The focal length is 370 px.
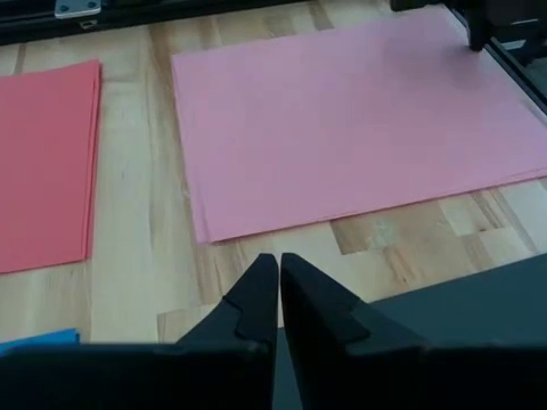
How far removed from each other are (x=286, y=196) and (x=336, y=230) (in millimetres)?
48

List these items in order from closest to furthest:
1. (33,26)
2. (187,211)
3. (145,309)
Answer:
1. (145,309)
2. (187,211)
3. (33,26)

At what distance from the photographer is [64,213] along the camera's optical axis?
0.922 ft

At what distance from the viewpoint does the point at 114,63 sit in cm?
38.3

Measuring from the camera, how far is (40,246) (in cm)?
26.5

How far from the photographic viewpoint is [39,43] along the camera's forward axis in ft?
1.314

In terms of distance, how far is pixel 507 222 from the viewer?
292mm

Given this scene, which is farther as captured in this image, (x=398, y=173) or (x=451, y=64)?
(x=451, y=64)

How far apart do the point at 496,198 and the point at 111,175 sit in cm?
31.5

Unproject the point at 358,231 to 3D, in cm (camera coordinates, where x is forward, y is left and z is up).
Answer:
(28.4, -6.3, -2.0)

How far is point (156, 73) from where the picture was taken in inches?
14.76

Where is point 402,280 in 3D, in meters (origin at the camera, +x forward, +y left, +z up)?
(0.263, -0.090, -0.053)

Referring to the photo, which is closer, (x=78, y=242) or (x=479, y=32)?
(x=78, y=242)

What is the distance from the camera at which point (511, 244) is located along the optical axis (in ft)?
0.926

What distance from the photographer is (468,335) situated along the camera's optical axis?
9.63 inches

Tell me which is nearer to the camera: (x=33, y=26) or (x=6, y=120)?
(x=6, y=120)

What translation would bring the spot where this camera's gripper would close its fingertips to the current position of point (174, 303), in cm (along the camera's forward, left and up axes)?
(13.8, 7.0, -4.7)

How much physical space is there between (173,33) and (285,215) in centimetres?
26.7

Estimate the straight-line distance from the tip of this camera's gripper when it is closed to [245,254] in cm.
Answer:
16.2

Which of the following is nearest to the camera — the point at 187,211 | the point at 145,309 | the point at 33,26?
the point at 145,309

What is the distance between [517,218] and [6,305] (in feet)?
1.252

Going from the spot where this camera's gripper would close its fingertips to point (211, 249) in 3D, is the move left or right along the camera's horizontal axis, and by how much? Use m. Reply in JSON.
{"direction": "left", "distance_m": 0.049}

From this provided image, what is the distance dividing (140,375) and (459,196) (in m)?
0.315

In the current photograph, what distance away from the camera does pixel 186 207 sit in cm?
28.9

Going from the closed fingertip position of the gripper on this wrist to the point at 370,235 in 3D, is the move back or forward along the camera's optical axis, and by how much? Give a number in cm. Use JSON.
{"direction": "forward", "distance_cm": 17.2}

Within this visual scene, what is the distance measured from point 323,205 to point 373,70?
0.176 m

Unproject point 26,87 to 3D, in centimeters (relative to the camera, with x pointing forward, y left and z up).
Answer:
(35.9, 25.3, 12.1)
